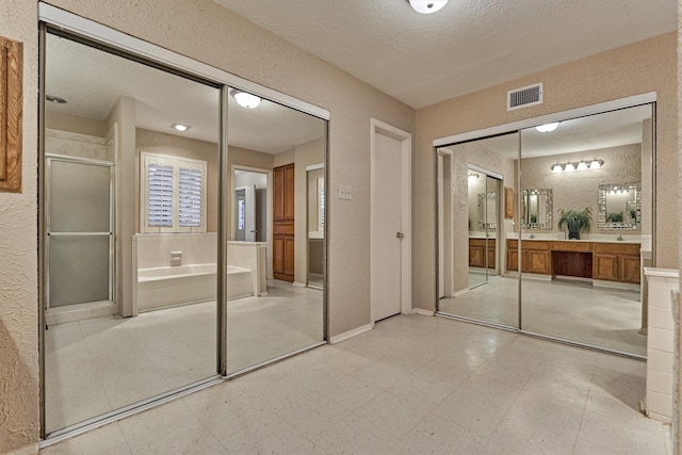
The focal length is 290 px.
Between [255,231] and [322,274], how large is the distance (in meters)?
0.76

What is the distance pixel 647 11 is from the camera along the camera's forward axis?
6.96 feet

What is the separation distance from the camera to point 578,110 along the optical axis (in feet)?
9.05

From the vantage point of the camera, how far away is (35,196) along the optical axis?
144 cm

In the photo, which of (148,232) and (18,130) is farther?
(148,232)

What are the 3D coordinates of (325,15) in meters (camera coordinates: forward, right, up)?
(2.21, -0.12, 1.59)

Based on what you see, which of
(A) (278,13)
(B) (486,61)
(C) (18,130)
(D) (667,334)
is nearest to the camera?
(C) (18,130)

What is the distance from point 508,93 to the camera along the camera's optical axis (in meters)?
3.17

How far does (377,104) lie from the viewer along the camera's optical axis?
133 inches

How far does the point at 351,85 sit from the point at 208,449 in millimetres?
3146

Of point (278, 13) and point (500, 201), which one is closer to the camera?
point (278, 13)

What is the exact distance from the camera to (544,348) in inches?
107

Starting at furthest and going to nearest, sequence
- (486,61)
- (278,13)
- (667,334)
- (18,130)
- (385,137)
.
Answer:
1. (385,137)
2. (486,61)
3. (278,13)
4. (667,334)
5. (18,130)

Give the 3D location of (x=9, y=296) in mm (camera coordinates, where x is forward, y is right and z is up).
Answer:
(1368, -1545, -322)

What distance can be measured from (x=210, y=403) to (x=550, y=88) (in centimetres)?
396

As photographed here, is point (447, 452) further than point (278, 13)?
No

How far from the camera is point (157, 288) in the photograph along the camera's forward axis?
8.16 feet

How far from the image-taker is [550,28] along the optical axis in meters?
2.33

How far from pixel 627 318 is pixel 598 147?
1.82 meters

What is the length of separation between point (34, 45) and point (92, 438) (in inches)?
78.6

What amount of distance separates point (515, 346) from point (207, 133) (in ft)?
10.8

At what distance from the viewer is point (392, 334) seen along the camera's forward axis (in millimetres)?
3086

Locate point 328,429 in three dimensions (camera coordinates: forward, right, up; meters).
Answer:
(1.60, -0.07, -1.10)
